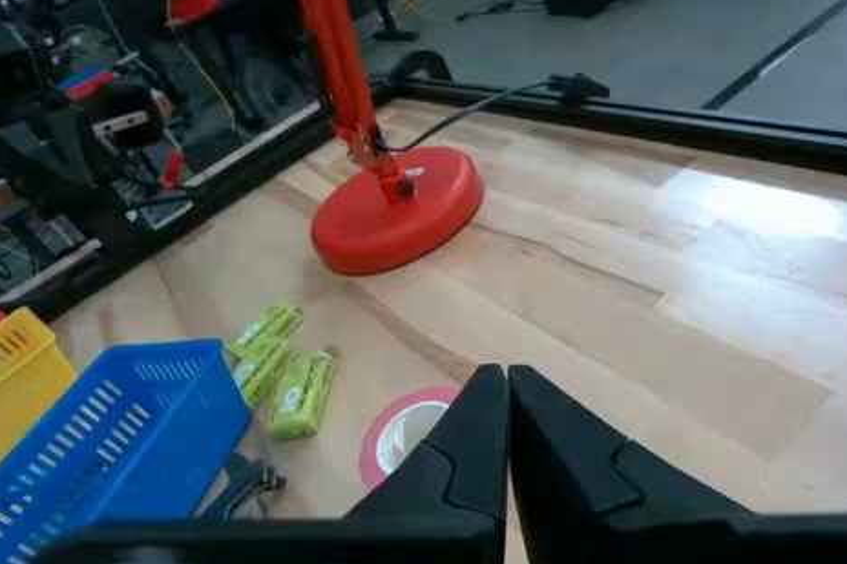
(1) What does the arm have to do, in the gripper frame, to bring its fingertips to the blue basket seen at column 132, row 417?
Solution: Left 224 mm, then down 149 mm, then forward 235 mm
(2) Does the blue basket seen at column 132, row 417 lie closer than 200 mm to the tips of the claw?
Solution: No
